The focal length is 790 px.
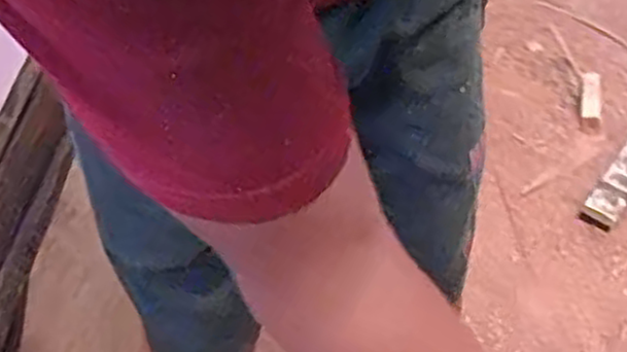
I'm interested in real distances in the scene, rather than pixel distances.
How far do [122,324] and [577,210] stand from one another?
83.5 cm

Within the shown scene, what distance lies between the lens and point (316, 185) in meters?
0.285

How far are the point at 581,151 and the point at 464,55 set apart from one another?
982 millimetres

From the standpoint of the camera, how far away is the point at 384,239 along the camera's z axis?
365 millimetres

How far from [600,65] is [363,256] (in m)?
1.546

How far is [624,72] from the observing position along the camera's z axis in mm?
1708

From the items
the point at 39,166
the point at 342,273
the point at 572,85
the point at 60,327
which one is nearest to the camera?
the point at 342,273

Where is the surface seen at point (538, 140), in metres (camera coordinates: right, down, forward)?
(0.447, -0.070, 1.543)

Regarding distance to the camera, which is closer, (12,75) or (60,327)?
(12,75)

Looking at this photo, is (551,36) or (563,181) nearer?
(563,181)

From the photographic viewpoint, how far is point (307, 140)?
28.1 cm

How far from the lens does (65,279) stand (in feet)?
3.615

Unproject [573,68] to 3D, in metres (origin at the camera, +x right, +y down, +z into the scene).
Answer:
(0.583, -0.241, 1.738)

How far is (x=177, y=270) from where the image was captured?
671mm

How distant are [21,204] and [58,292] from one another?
1.239 feet

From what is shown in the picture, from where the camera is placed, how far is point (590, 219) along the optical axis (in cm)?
143.4

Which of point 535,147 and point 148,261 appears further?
point 535,147

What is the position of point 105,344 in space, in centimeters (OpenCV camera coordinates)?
(-30.8, 25.0, 118.0)

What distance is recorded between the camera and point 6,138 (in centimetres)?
71.1

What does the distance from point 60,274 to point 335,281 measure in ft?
2.739

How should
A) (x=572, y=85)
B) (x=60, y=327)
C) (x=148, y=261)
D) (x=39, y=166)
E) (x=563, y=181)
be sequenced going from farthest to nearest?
(x=572, y=85) → (x=563, y=181) → (x=60, y=327) → (x=39, y=166) → (x=148, y=261)

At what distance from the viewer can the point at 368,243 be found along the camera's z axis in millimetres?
360

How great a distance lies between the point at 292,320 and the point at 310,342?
0.012 metres
